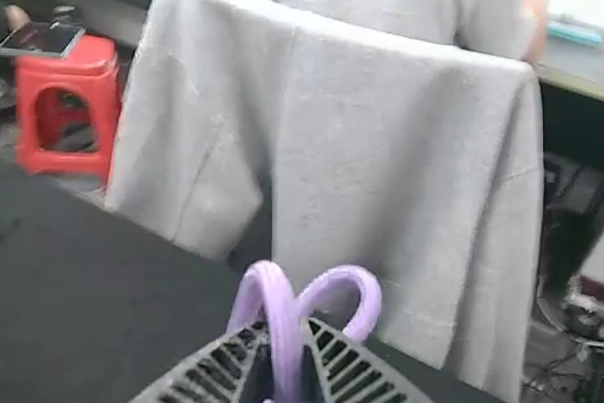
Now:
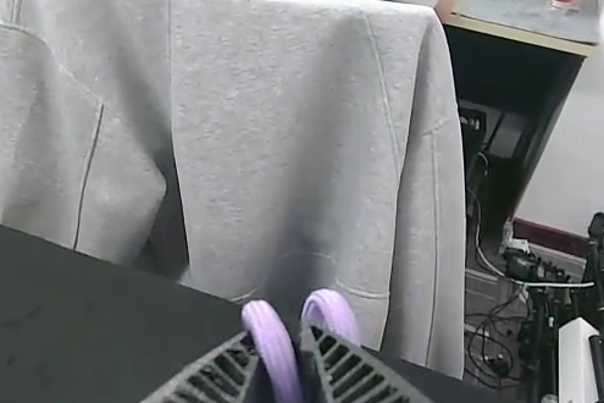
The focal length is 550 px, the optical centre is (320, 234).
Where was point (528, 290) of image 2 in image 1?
[588, 349]
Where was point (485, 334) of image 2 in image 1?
[538, 387]
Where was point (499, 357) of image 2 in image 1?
out of view
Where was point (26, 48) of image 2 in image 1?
[164, 68]
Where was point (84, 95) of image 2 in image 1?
[206, 113]
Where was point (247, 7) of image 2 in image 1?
[361, 52]
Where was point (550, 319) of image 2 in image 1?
out of view
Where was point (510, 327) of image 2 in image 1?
[565, 384]
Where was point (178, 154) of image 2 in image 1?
[280, 173]
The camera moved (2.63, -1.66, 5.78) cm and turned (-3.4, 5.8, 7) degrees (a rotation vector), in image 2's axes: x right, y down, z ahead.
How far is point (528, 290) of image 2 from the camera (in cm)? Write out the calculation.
Match in image 1: (588, 349)
Lens distortion: small
Without the rotation = (588, 349) rotated by (3.4, -5.8, -7) degrees = (530, 283)
Disparity in y = 283 - 290 = -7 px, too small to triangulate
Estimated depth ≈ 147.8 cm
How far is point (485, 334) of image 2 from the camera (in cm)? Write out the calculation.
Match in image 1: (538, 387)
Lens distortion: small
Without the rotation = (538, 387) rotated by (3.4, -5.8, -7) degrees = (488, 325)
Disparity in y = 325 - 334 = -9 px, too small to triangulate
Estimated depth ≈ 142.7 cm
